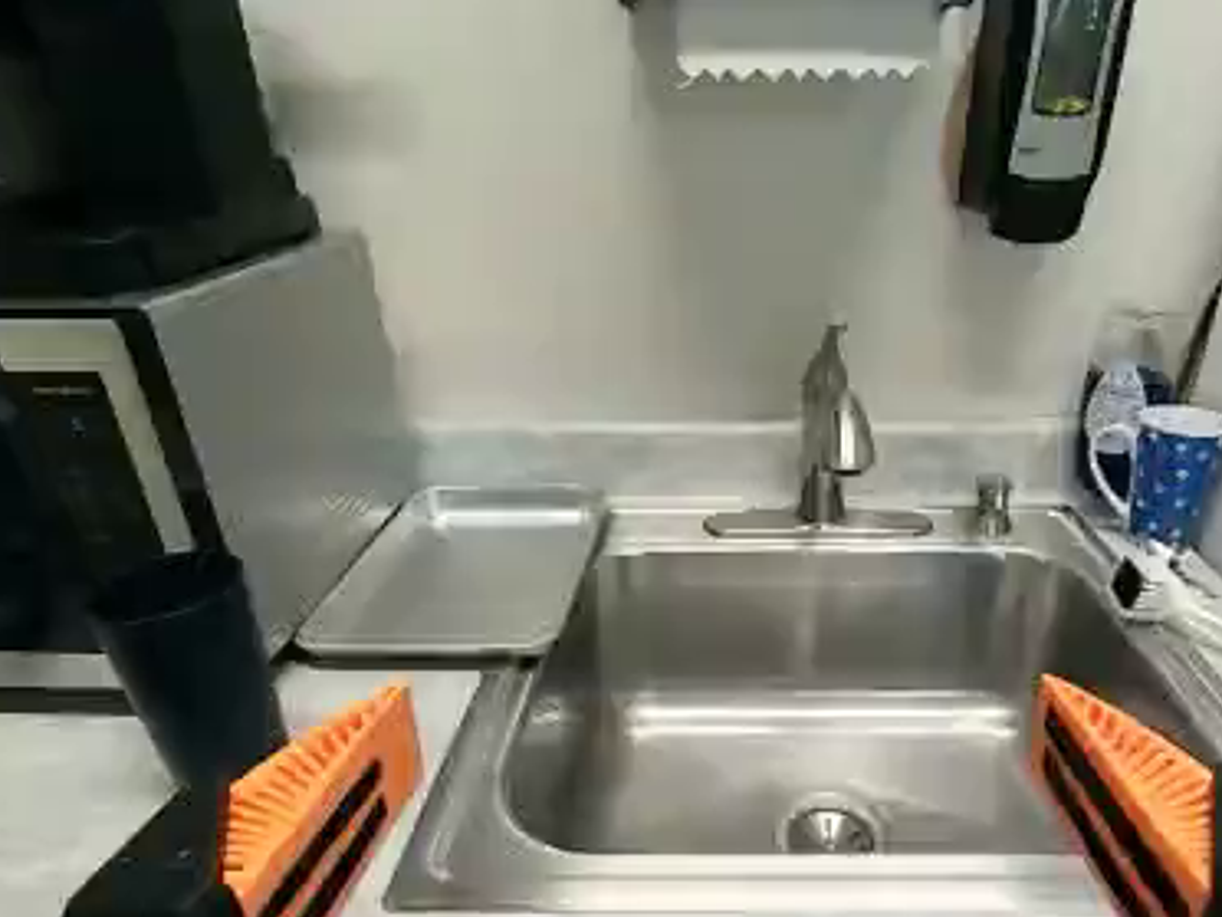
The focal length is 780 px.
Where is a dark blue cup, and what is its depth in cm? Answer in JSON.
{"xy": [1184, 442], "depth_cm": 72.6}
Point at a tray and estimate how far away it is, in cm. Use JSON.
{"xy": [468, 573], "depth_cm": 76.3}
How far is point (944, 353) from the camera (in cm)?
85.6
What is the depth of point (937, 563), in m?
0.801
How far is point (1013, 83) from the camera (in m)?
0.664
